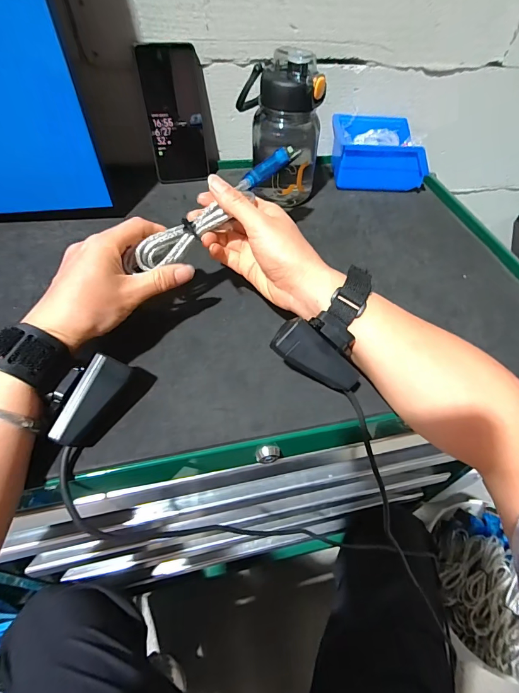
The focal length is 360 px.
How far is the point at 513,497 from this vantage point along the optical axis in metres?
0.247

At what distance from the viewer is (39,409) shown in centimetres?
25.6

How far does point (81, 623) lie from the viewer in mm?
480

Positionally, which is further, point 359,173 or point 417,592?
point 359,173

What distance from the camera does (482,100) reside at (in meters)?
0.571

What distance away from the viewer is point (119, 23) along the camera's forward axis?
42.5cm

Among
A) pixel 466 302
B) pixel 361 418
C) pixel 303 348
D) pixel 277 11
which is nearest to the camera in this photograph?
pixel 303 348

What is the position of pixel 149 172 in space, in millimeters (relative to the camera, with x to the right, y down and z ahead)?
(-167, -266, 548)

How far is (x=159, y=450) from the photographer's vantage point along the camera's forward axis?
0.915 ft

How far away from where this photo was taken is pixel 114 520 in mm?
390

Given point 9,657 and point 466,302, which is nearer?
point 466,302

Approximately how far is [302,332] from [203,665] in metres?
1.011

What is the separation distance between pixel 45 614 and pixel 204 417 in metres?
0.412

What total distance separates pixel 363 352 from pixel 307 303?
6.3 centimetres

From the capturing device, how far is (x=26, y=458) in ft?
0.833

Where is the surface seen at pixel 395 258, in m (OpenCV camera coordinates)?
(0.174, -0.112, 0.443)

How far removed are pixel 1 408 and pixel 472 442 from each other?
0.326m

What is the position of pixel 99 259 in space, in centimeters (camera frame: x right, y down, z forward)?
(-12.1, -6.7, 27.7)

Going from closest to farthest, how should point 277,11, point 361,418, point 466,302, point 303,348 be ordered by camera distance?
1. point 303,348
2. point 361,418
3. point 466,302
4. point 277,11

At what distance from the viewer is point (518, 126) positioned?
2.012ft

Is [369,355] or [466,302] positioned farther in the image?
[466,302]

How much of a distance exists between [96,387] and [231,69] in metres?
0.466

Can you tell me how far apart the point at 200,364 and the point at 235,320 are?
65 mm
